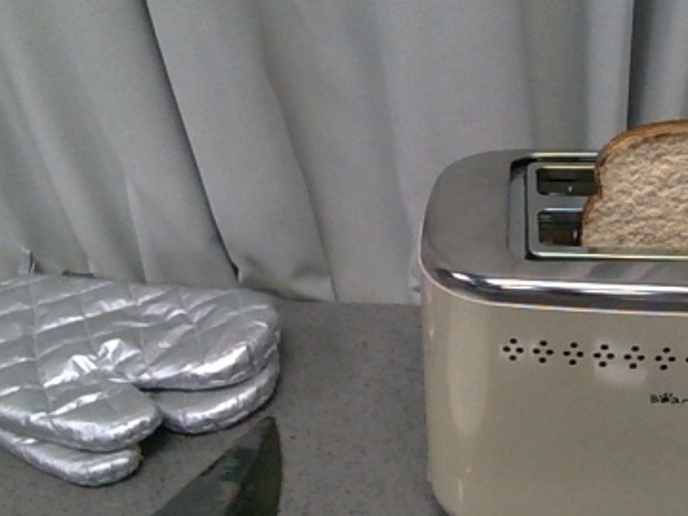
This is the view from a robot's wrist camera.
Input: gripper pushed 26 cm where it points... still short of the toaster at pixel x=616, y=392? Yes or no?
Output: No.
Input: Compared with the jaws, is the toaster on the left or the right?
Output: Right.
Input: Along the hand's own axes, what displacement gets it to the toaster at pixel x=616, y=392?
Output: Right 6.4 cm, down 15.0 cm and forward 19.2 cm.
